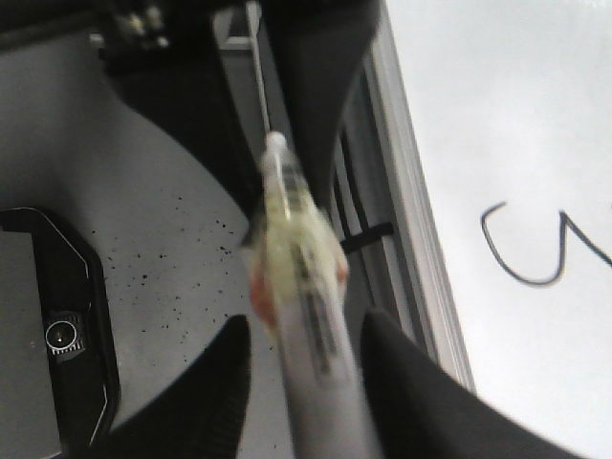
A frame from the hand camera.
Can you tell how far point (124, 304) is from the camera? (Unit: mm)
1015 mm or so.

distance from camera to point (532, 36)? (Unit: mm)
Maybe 275 mm.

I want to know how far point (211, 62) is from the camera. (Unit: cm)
10 cm, roughly.

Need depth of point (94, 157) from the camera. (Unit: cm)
Somewhere near 107 cm.

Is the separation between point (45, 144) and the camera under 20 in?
nope

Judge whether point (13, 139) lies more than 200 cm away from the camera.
nope

